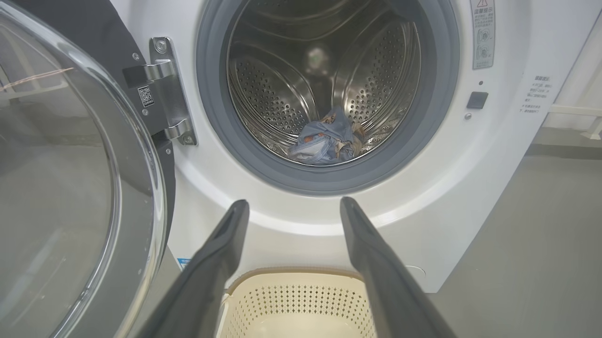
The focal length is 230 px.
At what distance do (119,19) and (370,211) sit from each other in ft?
1.361

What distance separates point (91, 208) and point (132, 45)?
0.177 metres

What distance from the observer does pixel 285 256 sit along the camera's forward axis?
0.450 metres

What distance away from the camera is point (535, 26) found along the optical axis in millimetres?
233

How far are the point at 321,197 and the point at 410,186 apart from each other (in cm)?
14.6

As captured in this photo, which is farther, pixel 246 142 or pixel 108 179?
pixel 246 142

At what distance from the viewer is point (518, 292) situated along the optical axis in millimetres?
523

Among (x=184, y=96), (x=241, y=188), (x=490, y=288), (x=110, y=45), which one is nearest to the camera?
(x=110, y=45)

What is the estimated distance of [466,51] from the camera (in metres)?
0.268

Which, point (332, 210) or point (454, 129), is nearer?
point (454, 129)

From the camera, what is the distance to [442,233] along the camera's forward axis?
0.406 meters

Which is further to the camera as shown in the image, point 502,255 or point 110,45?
point 502,255

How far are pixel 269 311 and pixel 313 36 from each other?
1.993 feet

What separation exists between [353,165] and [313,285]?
252 millimetres

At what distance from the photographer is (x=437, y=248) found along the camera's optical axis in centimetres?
42.9

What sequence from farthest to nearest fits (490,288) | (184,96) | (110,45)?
(490,288)
(184,96)
(110,45)

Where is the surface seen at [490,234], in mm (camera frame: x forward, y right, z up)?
(674, 578, -215)

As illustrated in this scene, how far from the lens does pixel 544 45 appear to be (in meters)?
0.242

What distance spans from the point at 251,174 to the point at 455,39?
12.94 inches

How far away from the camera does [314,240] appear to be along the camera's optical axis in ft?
1.384

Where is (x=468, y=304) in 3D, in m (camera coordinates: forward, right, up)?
(0.505, 0.386, -0.321)

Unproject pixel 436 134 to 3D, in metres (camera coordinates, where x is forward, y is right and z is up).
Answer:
(0.328, 0.198, 0.041)

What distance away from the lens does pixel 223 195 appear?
1.290ft
